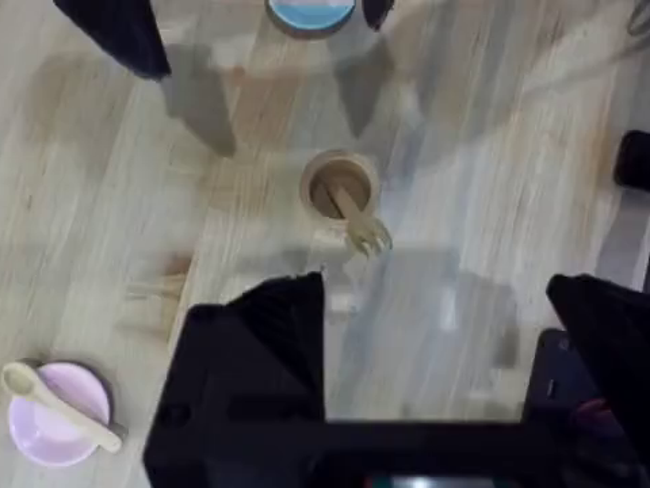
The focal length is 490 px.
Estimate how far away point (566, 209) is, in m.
0.400
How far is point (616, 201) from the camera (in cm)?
40.0
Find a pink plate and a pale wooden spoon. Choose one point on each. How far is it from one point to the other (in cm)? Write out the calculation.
Pink plate: at (50, 441), depth ≈ 38.5 cm
Pale wooden spoon: at (23, 384), depth ≈ 37.9 cm
Offset across the image ≈ 4.9 cm
Depth offset = 38.5 - 37.9 = 0.6 cm
Total distance = √(offset across the image² + depth offset²) = √(4.9² + 0.6²) = 4.9 cm
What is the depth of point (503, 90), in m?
0.411
